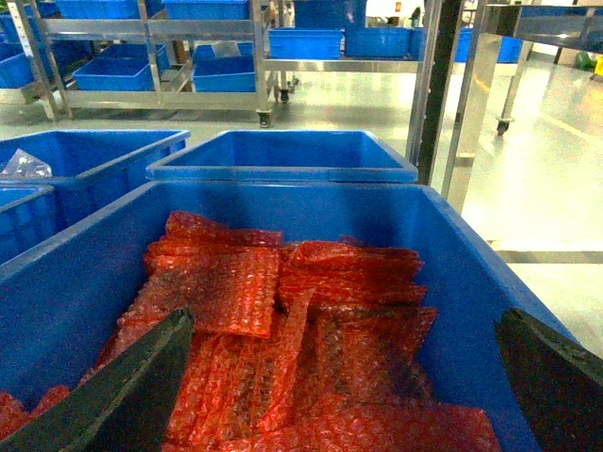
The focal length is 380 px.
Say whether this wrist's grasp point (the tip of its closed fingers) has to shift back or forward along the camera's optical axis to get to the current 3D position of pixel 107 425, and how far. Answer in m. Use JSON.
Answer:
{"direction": "back", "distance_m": 0.038}

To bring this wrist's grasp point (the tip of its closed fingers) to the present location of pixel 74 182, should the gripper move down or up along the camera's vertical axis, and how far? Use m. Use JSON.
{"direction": "up", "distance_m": 0.089}

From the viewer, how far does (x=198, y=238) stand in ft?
1.434

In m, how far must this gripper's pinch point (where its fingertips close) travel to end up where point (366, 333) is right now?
0.276

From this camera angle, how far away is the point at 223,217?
1.584ft

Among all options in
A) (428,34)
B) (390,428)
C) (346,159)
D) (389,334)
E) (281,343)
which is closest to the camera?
(390,428)

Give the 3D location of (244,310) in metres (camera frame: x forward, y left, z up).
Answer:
(0.332, 0.057, -0.068)

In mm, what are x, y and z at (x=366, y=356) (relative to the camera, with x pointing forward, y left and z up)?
(330, -51, -108)

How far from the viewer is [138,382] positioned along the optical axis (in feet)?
0.236

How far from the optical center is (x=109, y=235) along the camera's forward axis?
35.5 cm

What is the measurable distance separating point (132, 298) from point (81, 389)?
1.161 feet

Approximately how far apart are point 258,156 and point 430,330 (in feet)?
2.186

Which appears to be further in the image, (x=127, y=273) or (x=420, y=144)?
(x=420, y=144)

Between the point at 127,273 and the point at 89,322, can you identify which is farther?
the point at 127,273

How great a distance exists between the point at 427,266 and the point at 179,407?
0.893 feet

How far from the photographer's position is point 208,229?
44.1 cm

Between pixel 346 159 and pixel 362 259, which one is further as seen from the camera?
pixel 346 159

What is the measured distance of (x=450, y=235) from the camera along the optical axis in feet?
1.124

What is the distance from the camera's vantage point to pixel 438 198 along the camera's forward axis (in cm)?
42.8

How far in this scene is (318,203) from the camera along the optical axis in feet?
1.556

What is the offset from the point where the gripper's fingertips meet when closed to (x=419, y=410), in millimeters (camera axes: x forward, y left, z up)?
(132, -60, -87)

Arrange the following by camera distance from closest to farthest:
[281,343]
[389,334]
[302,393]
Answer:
[302,393], [281,343], [389,334]

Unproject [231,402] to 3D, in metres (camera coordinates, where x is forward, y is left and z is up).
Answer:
(0.260, 0.054, -0.117)

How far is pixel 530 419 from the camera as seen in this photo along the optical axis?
0.088m

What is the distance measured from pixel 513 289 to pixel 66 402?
0.807ft

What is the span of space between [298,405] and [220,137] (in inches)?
26.50

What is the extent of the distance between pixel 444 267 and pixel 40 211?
1.468ft
